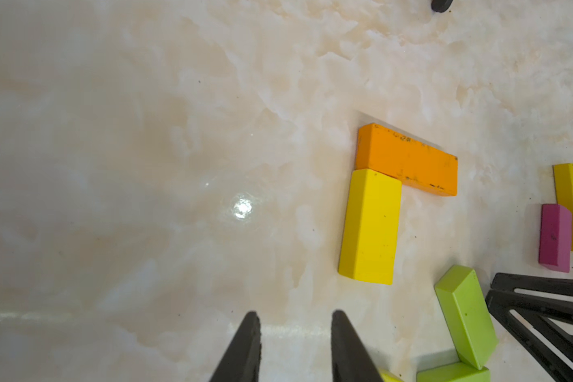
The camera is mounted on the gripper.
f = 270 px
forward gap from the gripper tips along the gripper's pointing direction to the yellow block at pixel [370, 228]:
7 centimetres
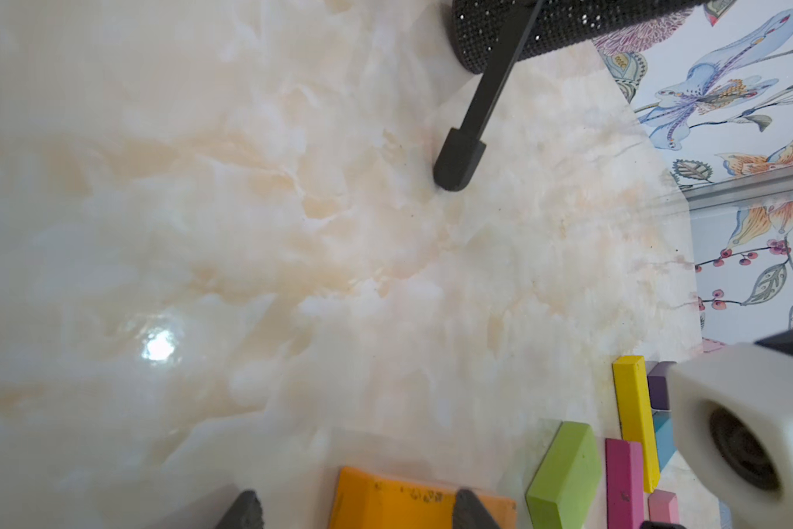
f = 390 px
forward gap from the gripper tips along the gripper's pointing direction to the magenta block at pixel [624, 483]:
12 centimetres
